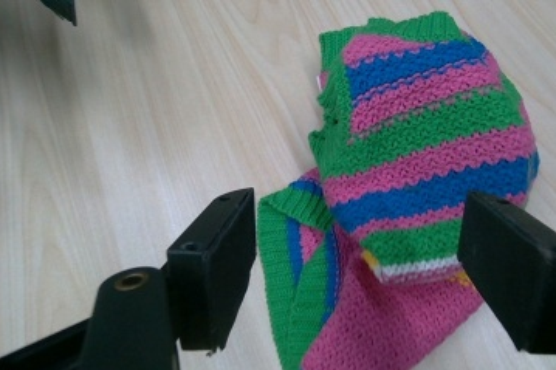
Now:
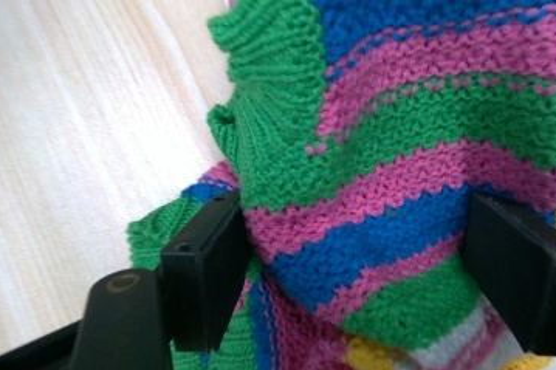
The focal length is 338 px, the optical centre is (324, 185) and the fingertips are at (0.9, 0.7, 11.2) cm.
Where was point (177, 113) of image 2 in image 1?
[284, 144]
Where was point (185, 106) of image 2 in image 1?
[289, 140]
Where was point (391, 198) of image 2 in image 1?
[410, 179]
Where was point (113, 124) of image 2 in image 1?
[247, 149]
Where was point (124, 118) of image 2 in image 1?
[254, 146]
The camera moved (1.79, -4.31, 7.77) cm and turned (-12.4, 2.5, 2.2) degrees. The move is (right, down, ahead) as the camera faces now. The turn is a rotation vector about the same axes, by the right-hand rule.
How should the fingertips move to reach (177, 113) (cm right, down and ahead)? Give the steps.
Match in image 1: (284, 144)
Lens distortion: small
Without the rotation = (284, 144) rotated by (12.4, -2.5, -2.2) degrees = (263, 68)
Shift in x = 263 - 177 = 86 px
Pixels from centre = 263 - 324 = -61 px
Depth = (focal length × move right - pixels from centre × move ahead) / shift = (338 × 1.79 - (-61) × 7.77) / 86 = (605.02 - (-473.97)) / 86 = 1078.99 / 86 = 12.5 cm
Right of the camera = (x - centre x) × depth / focal length = (177 - 324) × 12.5 / 338 = -5.4 cm
Down from the camera = (y - centre y) × depth / focal length = (113 - 185) × 12.5 / 338 = -2.7 cm
Offset = (right, down, depth) - fingertips = (-5.4, -2.7, 12.5) - (0.9, 0.7, 11.2) = (-6.3, -3.4, 1.3) cm
Between the fingers? no
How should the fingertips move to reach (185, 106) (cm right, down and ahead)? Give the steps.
Match in image 1: (289, 140)
Lens distortion: small
Without the rotation = (289, 140) rotated by (12.4, -2.5, -2.2) degrees = (268, 63)
Shift in x = 268 - 185 = 83 px
Pixels from centre = 268 - 324 = -56 px
Depth = (focal length × move right - pixels from centre × move ahead) / shift = (338 × 1.79 - (-56) × 7.77) / 83 = (605.02 - (-435.12)) / 83 = 1040.14 / 83 = 12.5 cm
Right of the camera = (x - centre x) × depth / focal length = (185 - 324) × 12.5 / 338 = -5.1 cm
Down from the camera = (y - centre y) × depth / focal length = (106 - 185) × 12.5 / 338 = -2.9 cm
Offset = (right, down, depth) - fingertips = (-5.1, -2.9, 12.5) - (0.9, 0.7, 11.2) = (-6.0, -3.6, 1.3) cm
Between the fingers? no
